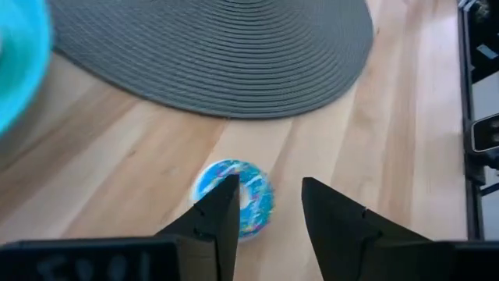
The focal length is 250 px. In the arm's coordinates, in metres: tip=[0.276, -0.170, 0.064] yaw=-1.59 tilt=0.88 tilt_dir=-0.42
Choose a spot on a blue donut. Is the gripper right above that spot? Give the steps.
Blue donut: at (261, 195)
Going straight down, the gripper lands at: (227, 211)
Error right in the picture ≈ 0.013 m
Error up in the picture ≈ 0.006 m
Picture right, in the arm's axes = (cos(yaw), sin(yaw)) = (cos(-1.59), sin(-1.59)) = (-0.019, -1.000)
Picture up, in the arm's axes = (-sin(yaw), cos(yaw)) = (1.000, -0.019)
Move = error right × picture right + error up × picture up = 0.013 × (-0.019, -1.000) + 0.006 × (1.000, -0.019) = (0.006, -0.013) m
Goal = tip + move = (0.276, -0.170) + (0.006, -0.013) = (0.282, -0.183) m
Distance to move = √(0.006² + (-0.013)²) = 0.014 m
Lined up (within 0.02 m)? 0.014 < 0.02, so yes
